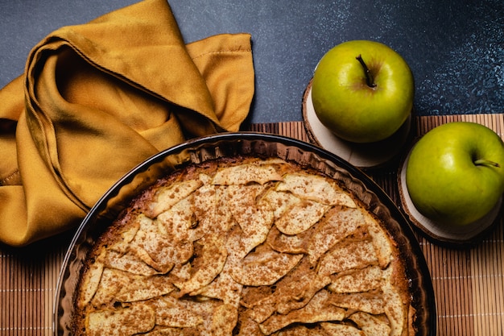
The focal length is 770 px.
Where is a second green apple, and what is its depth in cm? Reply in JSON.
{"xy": [362, 91], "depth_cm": 55.6}
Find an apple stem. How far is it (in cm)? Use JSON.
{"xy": [367, 72], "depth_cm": 56.1}
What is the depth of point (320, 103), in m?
0.575
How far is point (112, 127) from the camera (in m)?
0.586
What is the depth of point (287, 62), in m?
0.642
